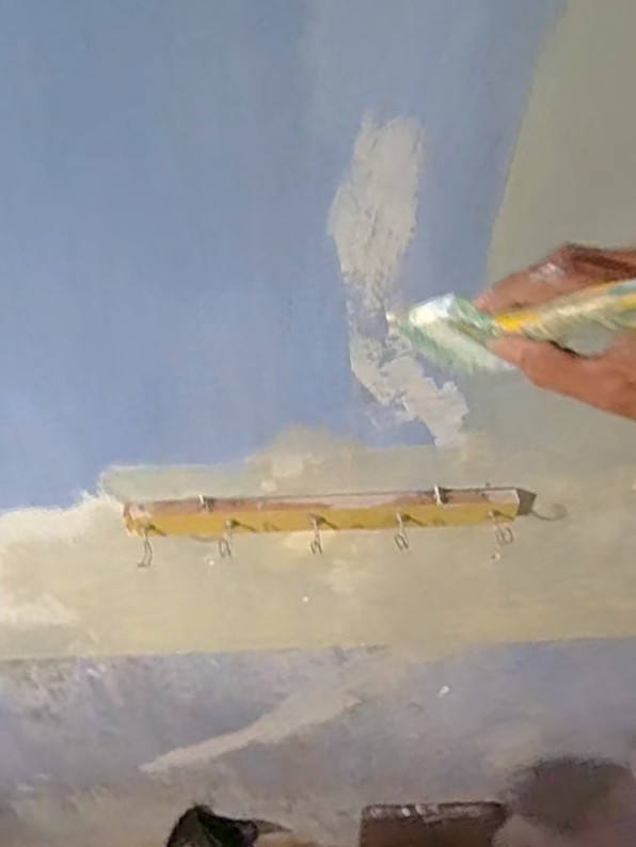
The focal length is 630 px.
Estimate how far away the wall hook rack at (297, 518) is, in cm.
64.2
